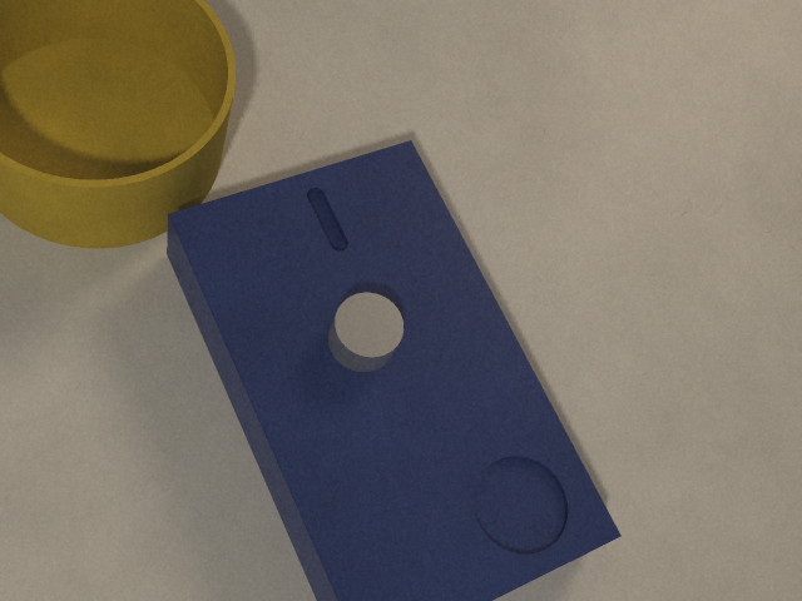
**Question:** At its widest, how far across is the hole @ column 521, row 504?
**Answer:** 0.038 m

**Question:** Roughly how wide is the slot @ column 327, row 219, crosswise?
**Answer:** 0.008 m

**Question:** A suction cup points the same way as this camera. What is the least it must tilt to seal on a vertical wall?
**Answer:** 63 degrees

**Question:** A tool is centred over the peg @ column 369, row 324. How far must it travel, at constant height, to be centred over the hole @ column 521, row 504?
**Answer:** 0.089 m

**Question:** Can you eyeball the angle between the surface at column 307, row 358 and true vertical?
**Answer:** 90 degrees

